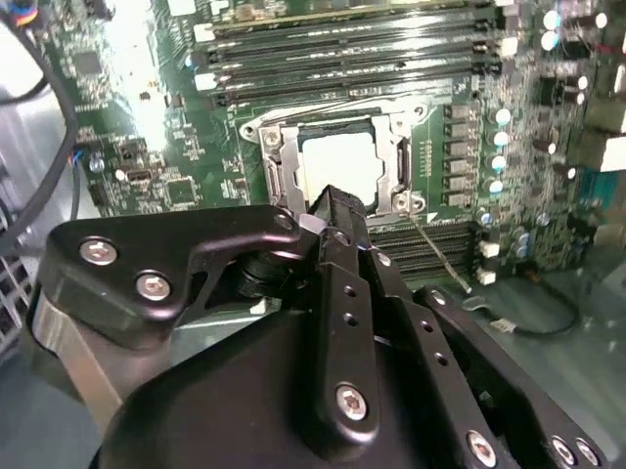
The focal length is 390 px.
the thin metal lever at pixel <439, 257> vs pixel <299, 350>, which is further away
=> thin metal lever at pixel <439, 257>
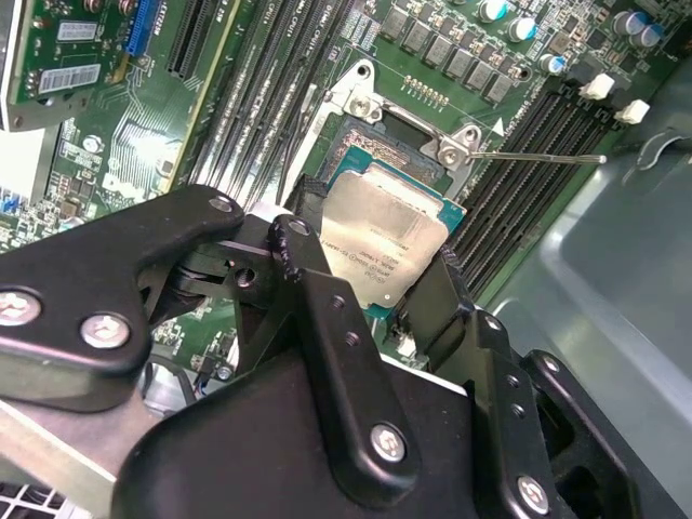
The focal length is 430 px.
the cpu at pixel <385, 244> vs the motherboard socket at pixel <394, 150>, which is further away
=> motherboard socket
